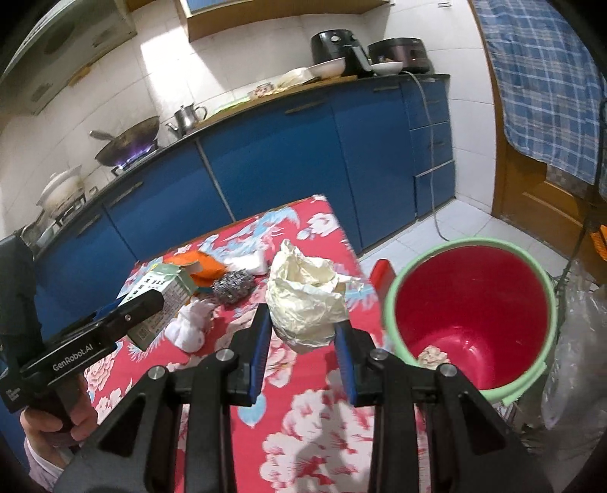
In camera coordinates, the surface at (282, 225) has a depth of 449 mm.
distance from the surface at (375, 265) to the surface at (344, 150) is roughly 584 mm
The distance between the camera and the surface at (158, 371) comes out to 61 mm.
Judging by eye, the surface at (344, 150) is 815 mm from the camera.
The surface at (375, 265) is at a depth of 398 mm.
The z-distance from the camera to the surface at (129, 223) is 613 mm.
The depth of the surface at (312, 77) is 839 mm.
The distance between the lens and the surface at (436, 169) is 1063 mm.
